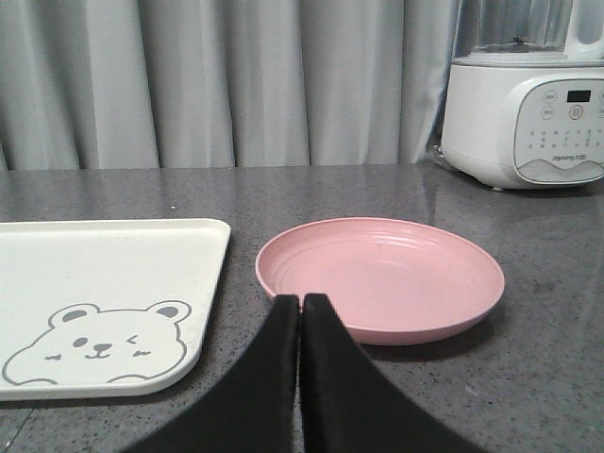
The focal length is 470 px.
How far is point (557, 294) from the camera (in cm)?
39.1
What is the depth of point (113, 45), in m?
0.720
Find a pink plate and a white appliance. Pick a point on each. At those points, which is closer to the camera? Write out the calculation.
Pink plate: pixel (377, 274), depth ≈ 41.1 cm
White appliance: pixel (524, 105), depth ≈ 57.5 cm
Depths: 41.1 < 57.5
Closer to the camera: pink plate
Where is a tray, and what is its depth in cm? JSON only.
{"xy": [95, 302], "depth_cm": 37.7}
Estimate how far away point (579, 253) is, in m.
0.466
